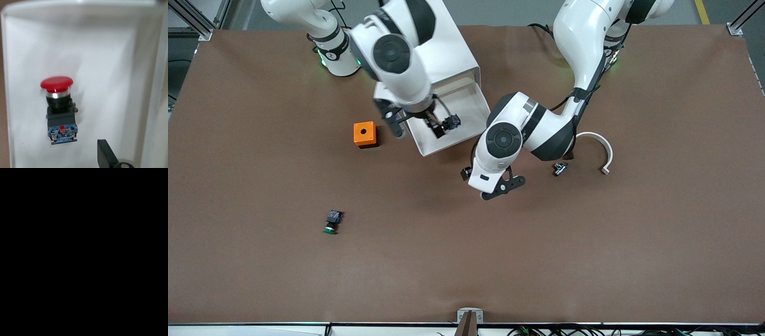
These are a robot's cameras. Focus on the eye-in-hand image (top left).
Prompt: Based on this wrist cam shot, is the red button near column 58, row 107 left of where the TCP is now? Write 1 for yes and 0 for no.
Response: 0

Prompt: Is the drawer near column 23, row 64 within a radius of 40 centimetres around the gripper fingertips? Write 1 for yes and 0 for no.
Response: 1

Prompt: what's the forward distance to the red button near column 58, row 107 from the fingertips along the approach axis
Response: 9.6 centimetres

